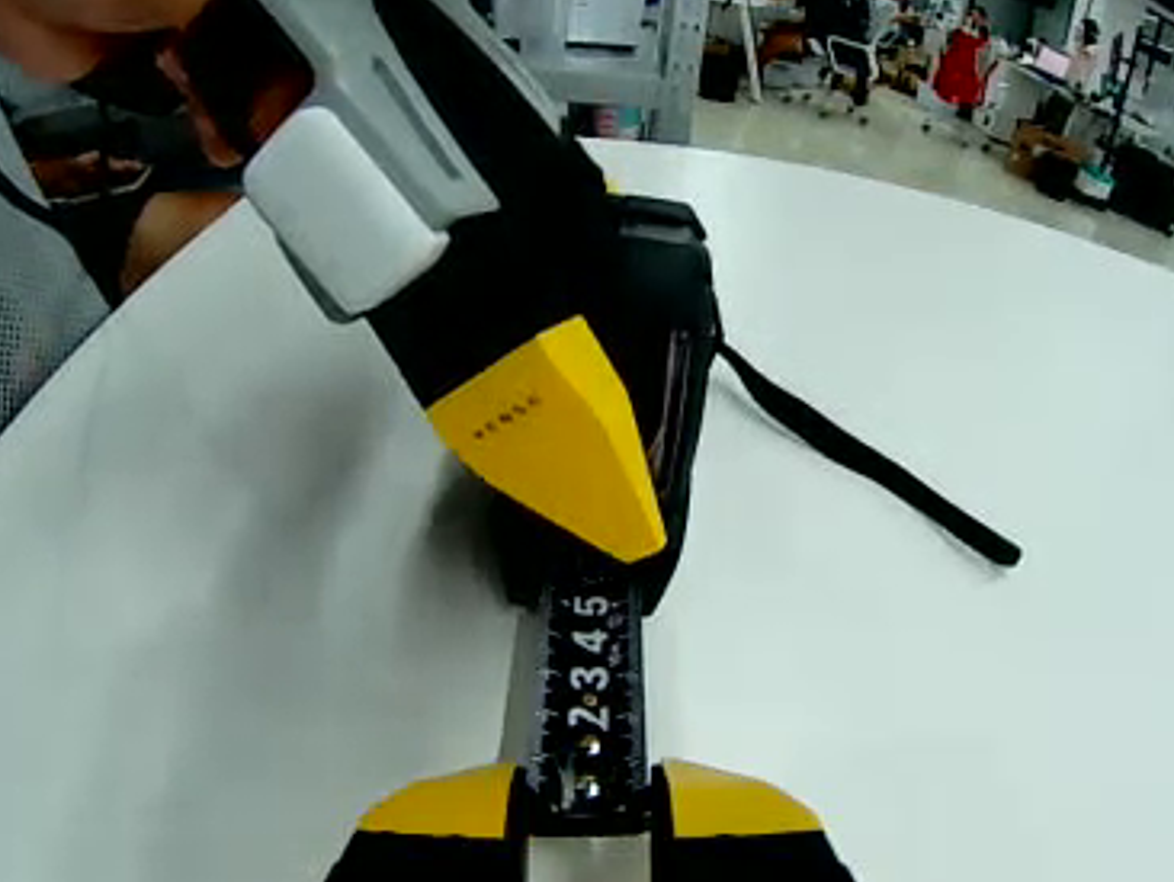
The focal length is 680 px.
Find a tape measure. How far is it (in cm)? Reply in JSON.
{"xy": [591, 761], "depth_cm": 11.8}
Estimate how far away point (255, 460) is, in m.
0.201
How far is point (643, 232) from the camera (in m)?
0.143
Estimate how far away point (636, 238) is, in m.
0.140
